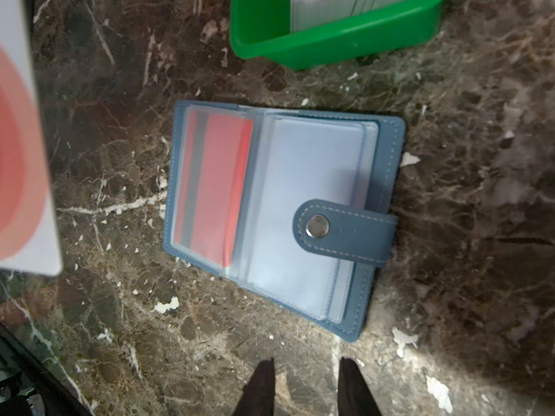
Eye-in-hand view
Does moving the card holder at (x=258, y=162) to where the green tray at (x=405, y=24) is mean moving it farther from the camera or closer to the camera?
Closer

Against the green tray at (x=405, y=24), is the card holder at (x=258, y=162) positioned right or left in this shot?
Left

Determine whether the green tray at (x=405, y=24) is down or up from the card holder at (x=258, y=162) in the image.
Up

